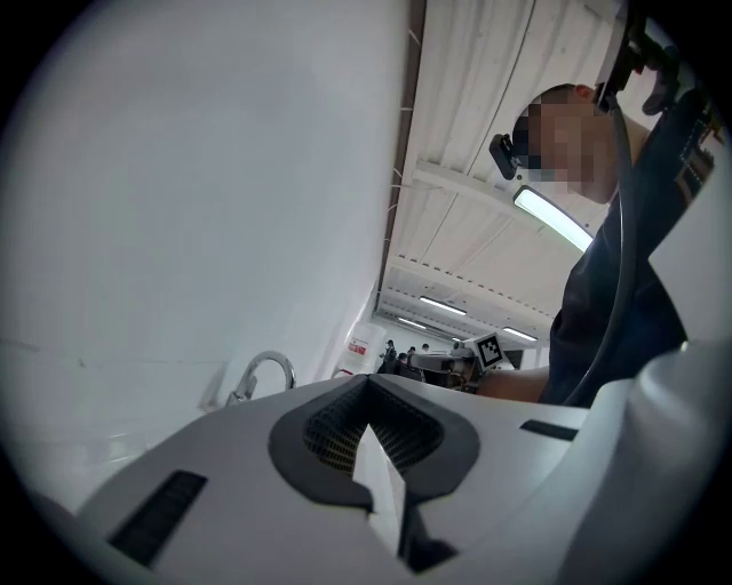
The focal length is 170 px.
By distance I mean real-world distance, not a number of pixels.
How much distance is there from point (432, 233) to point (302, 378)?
2.493 metres

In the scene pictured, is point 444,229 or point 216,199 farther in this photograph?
point 444,229

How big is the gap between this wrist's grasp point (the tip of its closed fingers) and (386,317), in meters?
7.650

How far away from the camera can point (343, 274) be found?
4.111ft

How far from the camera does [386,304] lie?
7.086 meters

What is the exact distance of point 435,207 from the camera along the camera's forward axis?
6.551ft

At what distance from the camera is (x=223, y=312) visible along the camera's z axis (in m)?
0.335

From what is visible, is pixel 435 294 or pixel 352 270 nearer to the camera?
pixel 352 270

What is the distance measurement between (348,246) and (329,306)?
0.433 m

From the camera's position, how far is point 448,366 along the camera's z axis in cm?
30.3

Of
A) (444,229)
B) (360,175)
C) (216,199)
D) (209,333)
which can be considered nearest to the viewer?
(216,199)

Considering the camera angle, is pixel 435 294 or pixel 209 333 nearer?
pixel 209 333

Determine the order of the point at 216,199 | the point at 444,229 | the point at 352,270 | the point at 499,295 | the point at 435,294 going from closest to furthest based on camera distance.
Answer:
the point at 216,199 < the point at 352,270 < the point at 444,229 < the point at 499,295 < the point at 435,294

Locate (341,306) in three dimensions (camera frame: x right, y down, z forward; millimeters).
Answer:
(-224, 133, 1515)

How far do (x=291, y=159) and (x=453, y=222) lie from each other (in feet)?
7.487

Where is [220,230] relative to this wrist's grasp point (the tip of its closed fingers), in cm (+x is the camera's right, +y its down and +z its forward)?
(-29.2, -17.3, 15.6)

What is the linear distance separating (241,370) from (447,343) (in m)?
8.049

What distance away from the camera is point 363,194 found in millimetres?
1038

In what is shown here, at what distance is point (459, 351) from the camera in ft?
1.107

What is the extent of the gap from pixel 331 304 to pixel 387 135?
4.305 ft

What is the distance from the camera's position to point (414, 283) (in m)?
4.382

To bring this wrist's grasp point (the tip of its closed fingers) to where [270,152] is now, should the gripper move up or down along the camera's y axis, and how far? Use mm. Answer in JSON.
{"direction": "up", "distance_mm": 366}

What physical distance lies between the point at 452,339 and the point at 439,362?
7972mm

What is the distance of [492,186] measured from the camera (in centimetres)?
138.4

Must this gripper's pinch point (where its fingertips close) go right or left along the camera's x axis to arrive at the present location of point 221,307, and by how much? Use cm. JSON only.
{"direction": "left", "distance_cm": 33.9}

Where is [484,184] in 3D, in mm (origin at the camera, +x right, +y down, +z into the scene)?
(1195, -1094, 1390)

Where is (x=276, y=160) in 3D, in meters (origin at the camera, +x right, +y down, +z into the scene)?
(-0.213, -0.310, 0.321)
